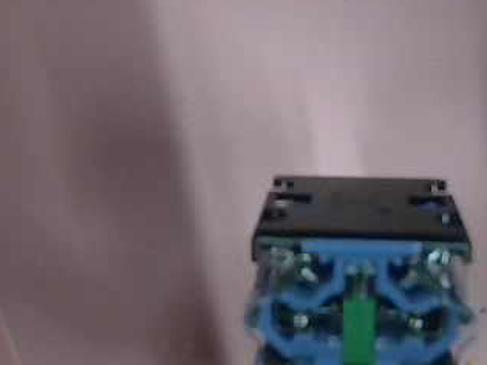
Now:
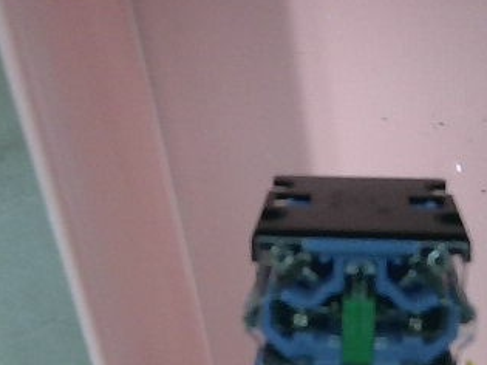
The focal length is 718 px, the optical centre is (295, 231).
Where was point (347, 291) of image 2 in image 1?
moved
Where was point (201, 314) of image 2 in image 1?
out of view
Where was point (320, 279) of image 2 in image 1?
moved
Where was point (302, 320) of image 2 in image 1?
moved
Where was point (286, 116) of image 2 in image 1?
[165, 201]
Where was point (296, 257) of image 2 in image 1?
moved
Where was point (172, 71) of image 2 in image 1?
out of view
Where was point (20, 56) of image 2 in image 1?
out of view
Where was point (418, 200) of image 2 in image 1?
on the gripper
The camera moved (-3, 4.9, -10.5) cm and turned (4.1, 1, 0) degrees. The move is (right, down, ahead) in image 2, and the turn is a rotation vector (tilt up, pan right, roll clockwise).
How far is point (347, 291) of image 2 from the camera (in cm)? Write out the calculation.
Same point in image 1: it moved, so can't triangulate
Depth ≈ 11.3 cm
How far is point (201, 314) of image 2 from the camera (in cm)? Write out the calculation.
Same point in image 1: out of view, so can't triangulate
Depth ≈ 30.3 cm
